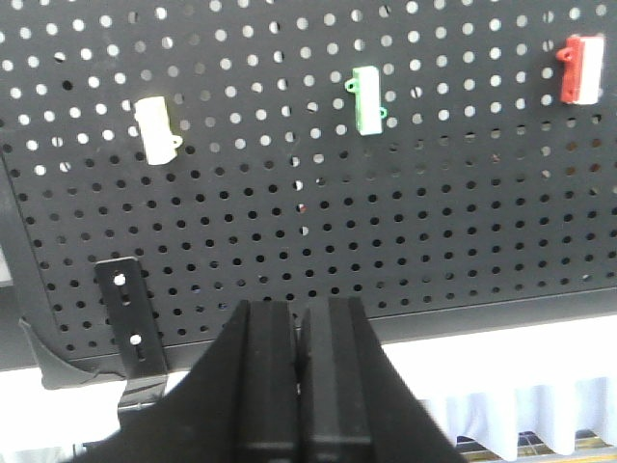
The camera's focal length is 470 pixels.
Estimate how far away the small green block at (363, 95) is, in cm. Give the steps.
True size ≈ 4.0 cm
Endpoints: (360, 66), (368, 134)
Apparent size = √((368 - 360)² + (134 - 66)²) = 68 px
Depth = focal length × true size / apparent size = 470 × 4.0 / 68 = 27.6 cm
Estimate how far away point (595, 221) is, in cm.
31.9
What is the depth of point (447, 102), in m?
0.292
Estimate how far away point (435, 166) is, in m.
0.304
